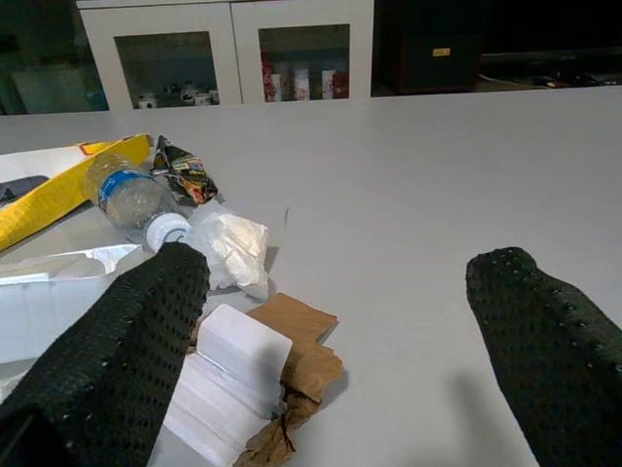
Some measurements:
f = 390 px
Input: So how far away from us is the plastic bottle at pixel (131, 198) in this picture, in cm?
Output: around 29.0cm
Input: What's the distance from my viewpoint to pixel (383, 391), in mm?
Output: around 180mm
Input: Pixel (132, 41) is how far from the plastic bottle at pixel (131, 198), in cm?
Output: around 90.8cm
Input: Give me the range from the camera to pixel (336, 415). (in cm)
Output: around 17.1cm
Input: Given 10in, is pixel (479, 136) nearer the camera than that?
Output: no
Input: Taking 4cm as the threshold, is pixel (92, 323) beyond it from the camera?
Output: yes
